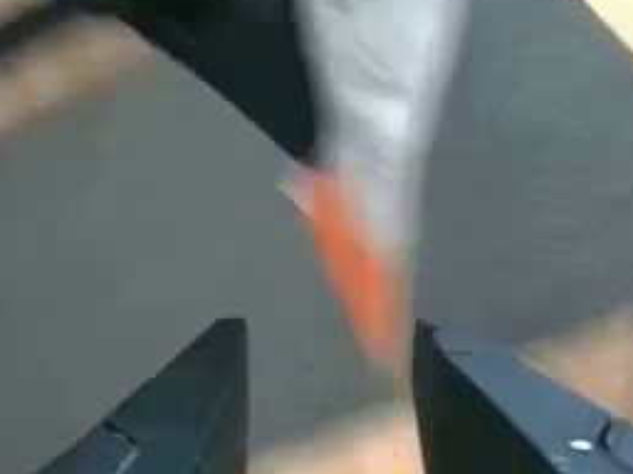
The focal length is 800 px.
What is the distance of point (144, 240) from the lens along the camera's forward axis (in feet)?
1.613

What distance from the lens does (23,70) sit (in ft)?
2.161

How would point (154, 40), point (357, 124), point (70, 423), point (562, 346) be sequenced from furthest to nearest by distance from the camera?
point (70, 423) > point (562, 346) > point (154, 40) > point (357, 124)

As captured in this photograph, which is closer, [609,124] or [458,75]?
[609,124]

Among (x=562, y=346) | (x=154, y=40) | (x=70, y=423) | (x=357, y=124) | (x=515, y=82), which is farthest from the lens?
(x=515, y=82)

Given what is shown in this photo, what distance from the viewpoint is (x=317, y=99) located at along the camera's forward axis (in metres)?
0.153

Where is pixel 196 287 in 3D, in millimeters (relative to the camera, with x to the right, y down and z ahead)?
(-69, 29, 456)

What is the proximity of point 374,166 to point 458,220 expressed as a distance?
289mm

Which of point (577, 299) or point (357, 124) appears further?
point (577, 299)

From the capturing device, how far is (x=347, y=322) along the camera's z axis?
410mm

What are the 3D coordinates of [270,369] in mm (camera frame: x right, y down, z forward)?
(-24, 67, 409)

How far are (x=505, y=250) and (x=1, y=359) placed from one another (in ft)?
0.977

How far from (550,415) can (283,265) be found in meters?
0.369

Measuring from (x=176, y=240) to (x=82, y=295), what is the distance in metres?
0.066

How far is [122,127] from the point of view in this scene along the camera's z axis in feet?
1.866

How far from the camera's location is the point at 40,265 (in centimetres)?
51.1

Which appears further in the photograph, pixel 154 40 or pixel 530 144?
pixel 530 144

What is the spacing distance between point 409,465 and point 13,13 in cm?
53.1

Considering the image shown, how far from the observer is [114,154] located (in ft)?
1.812

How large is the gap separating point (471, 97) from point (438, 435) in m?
0.399

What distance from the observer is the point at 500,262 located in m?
0.401

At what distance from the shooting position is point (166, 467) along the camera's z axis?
0.215 ft

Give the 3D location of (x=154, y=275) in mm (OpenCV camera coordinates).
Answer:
(-96, 22, 472)
